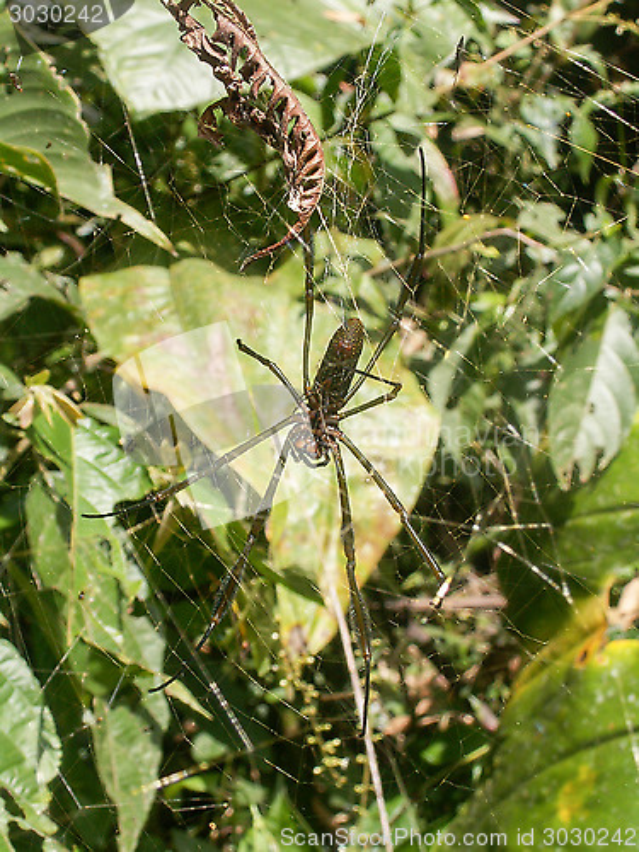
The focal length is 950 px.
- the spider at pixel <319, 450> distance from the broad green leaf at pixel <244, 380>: 2.9 centimetres.
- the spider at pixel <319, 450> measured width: 10.0 centimetres.
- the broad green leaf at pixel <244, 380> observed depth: 26.7 centimetres.
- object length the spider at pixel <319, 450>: 16.3 centimetres.
